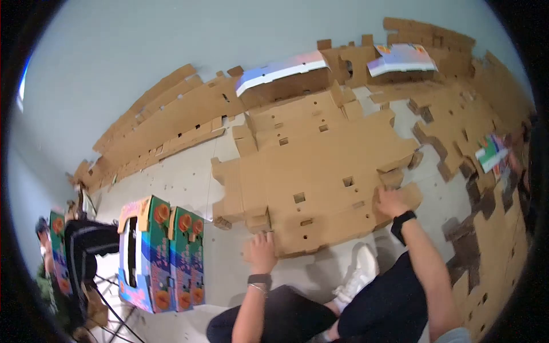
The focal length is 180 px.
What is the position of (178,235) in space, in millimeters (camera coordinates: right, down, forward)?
(-345, 243, 524)

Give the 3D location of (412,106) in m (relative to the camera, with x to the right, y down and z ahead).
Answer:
(0.711, -0.315, 0.660)

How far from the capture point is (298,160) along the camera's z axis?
660mm

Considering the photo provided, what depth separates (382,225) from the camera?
1.477 feet

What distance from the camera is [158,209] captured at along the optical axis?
1.596ft

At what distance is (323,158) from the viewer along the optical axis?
2.071 feet

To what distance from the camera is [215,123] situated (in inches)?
41.00

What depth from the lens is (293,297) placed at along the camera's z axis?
0.42m

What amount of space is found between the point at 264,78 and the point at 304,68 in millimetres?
193

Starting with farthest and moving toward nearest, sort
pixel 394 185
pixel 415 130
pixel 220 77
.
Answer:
1. pixel 220 77
2. pixel 415 130
3. pixel 394 185

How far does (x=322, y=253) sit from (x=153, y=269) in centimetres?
55.2

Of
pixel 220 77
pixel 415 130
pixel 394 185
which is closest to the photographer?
pixel 394 185

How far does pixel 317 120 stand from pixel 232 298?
2.706 feet

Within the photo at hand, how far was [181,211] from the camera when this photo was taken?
568mm

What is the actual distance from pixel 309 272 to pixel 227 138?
77.2 centimetres

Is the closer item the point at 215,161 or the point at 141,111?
the point at 215,161

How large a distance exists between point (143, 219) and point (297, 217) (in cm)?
51.2

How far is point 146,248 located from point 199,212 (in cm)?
37.5

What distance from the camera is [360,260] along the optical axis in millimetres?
410

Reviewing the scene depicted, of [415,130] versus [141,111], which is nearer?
[415,130]

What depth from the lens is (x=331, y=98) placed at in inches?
28.06

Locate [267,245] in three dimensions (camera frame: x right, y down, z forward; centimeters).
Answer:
(-2.4, 22.5, 47.6)
